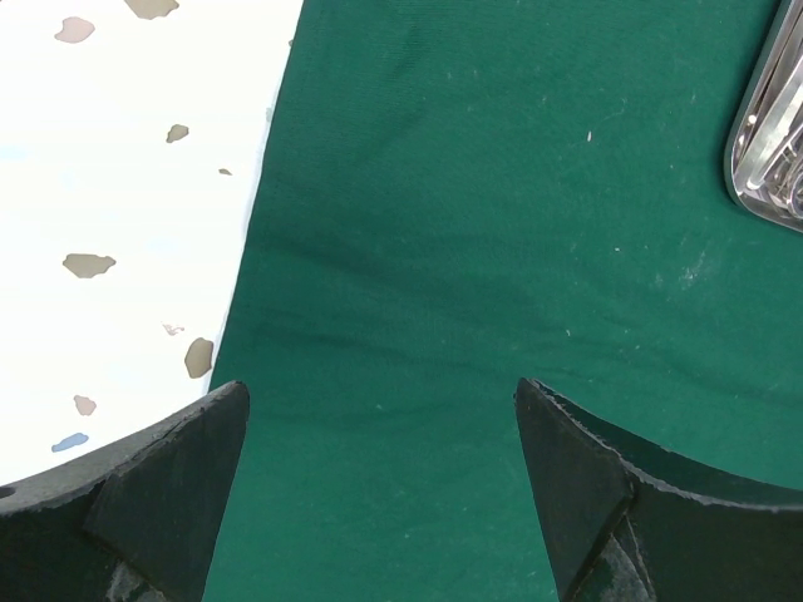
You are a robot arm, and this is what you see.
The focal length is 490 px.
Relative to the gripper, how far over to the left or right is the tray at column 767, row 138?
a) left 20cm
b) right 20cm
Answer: b)
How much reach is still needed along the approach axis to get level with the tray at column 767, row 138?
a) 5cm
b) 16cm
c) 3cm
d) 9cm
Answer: b)
